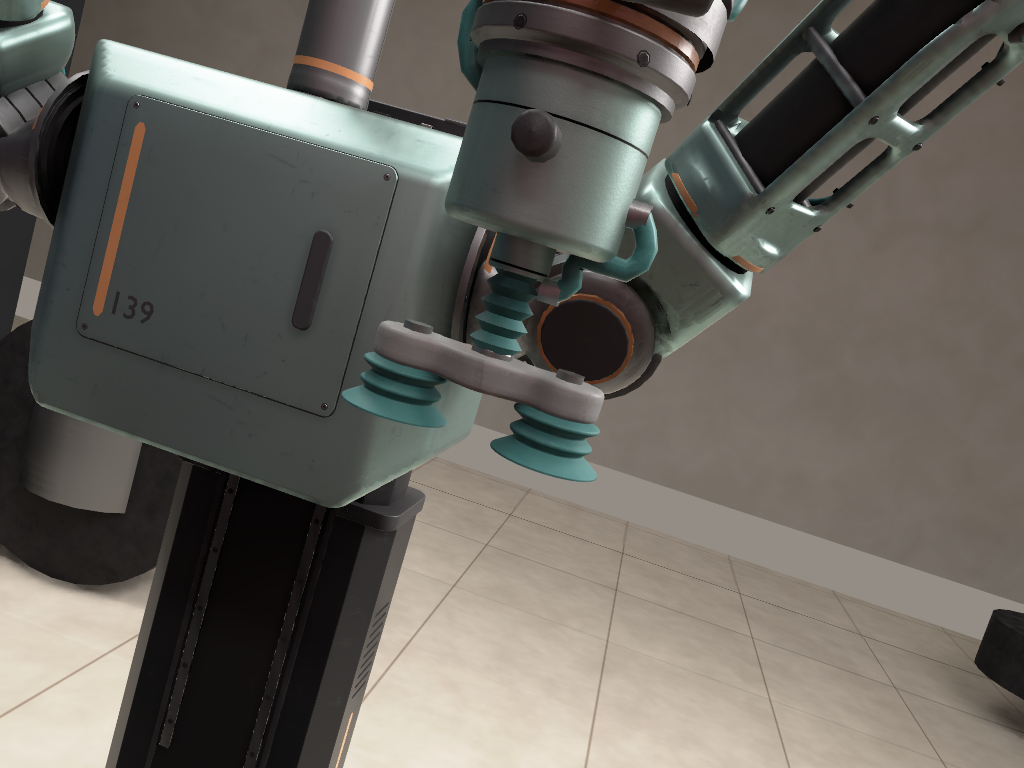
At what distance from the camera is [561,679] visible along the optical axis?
266.7cm

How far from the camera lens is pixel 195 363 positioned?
586mm

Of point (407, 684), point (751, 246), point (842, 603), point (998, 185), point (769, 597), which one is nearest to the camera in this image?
point (751, 246)

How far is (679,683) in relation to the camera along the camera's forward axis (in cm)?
290.2

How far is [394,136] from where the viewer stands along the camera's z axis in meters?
0.57

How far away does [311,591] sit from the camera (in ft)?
2.60

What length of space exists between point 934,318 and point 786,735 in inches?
162.13

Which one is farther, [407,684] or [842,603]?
[842,603]

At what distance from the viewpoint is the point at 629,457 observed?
6.37 m

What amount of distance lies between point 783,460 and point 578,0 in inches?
248.75

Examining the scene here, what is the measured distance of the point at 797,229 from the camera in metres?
0.52

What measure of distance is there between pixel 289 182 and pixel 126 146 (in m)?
0.12

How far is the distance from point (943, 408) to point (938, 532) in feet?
2.91

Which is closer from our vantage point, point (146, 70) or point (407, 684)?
point (146, 70)

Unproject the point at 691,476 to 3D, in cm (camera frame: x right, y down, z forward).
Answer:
(133.6, 68.9, 630.0)

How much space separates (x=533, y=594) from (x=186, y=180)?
2930 mm

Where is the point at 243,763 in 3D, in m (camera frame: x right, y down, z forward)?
(-0.260, 0.367, 0.819)

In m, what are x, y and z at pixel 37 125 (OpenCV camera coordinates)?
(-0.333, -0.181, 0.593)

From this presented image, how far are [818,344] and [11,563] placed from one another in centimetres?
522.8

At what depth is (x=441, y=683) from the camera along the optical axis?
95.15 inches

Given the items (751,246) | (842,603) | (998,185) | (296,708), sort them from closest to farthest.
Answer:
(751,246) → (296,708) → (842,603) → (998,185)

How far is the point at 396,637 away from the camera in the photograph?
8.584ft

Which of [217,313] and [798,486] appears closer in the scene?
[217,313]
